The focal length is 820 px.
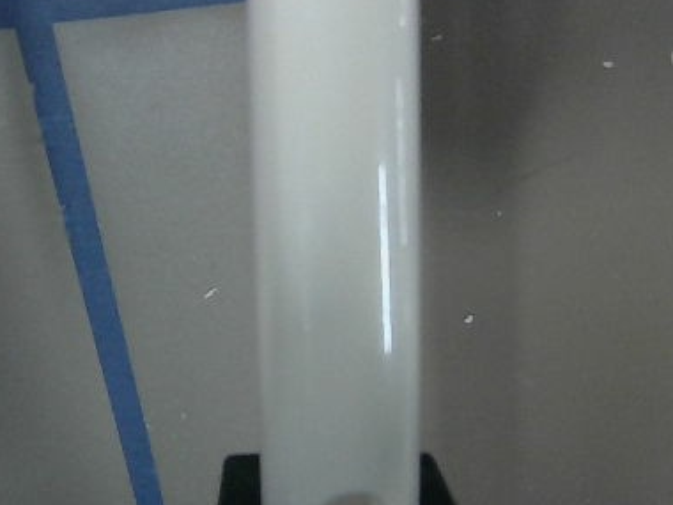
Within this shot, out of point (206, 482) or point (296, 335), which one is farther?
point (206, 482)

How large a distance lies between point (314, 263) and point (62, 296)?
15.9cm

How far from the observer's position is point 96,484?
0.934ft

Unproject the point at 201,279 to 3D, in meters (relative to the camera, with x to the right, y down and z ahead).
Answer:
(-0.041, 0.008, 0.245)

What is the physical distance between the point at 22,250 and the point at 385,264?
6.34 inches

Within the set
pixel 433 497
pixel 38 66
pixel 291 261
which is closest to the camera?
pixel 291 261

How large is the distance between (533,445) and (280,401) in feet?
0.61

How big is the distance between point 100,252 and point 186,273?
0.087 ft

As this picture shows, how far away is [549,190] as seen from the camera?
236mm

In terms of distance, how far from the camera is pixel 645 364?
0.878 feet

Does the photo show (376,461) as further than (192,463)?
No

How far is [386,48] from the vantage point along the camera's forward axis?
105 millimetres

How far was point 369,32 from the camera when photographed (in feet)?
0.34

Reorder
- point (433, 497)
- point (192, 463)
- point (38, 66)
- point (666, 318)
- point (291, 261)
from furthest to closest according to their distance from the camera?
point (192, 463), point (666, 318), point (38, 66), point (433, 497), point (291, 261)

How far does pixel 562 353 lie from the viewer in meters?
0.26

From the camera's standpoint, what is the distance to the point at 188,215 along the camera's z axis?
235 mm

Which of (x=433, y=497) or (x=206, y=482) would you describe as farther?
(x=206, y=482)

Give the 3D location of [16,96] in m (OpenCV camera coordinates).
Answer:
(-0.086, -0.042, 0.215)

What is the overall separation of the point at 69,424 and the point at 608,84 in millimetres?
196

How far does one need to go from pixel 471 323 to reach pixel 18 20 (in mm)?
157

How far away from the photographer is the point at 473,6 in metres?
0.21

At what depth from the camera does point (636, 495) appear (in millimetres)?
295

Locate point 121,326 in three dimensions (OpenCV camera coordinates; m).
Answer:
(-0.067, 0.023, 0.253)
